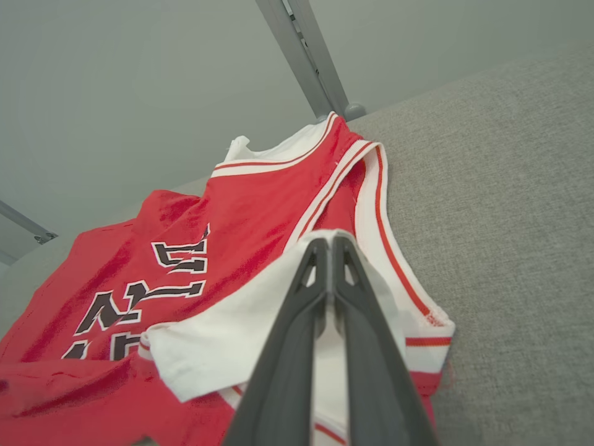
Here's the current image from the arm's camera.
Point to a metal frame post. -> column 307, row 62
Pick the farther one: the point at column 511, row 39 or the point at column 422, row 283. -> the point at column 511, row 39
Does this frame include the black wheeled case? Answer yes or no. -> no
